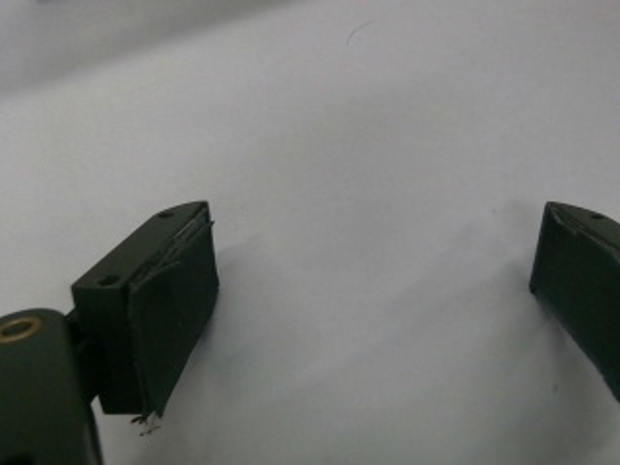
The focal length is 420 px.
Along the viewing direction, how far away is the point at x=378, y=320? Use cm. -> 10.2 cm.
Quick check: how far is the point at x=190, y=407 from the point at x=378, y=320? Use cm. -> About 4.7 cm, straight-line.
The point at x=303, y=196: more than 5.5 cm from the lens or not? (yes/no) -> Yes
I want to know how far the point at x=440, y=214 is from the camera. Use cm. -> The depth is 11.3 cm.
